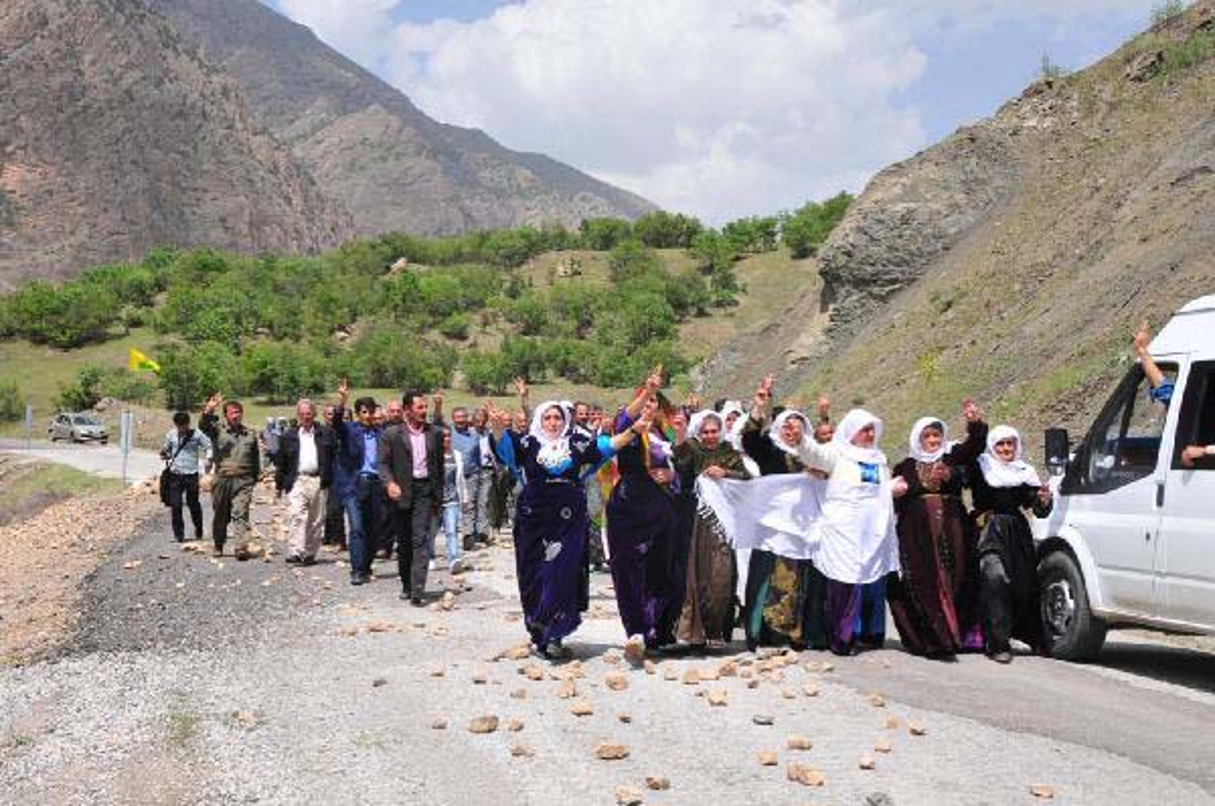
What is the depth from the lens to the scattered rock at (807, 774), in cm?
638.3
